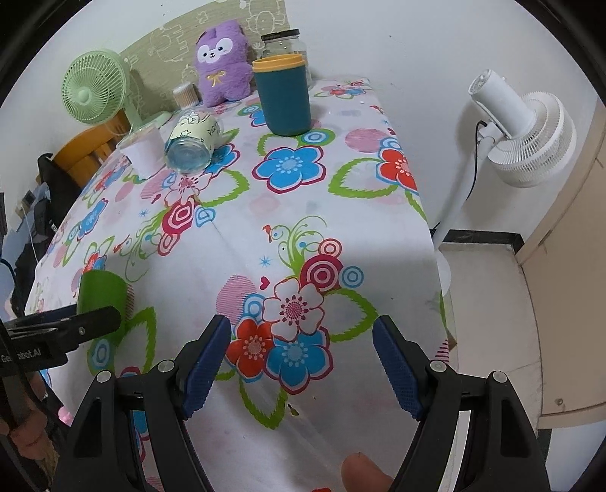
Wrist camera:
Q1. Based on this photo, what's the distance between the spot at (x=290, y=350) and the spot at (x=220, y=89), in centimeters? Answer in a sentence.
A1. The distance is about 52.3 cm.

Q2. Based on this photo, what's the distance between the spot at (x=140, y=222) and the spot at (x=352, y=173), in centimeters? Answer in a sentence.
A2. The distance is about 25.1 cm.

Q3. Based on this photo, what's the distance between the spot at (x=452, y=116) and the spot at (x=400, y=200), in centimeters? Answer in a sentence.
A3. The distance is about 55.6 cm.

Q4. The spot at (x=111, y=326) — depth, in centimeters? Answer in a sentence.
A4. I'd estimate 12.0 cm.

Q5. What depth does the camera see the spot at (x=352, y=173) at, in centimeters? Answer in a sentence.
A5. Its depth is about 21.5 cm.

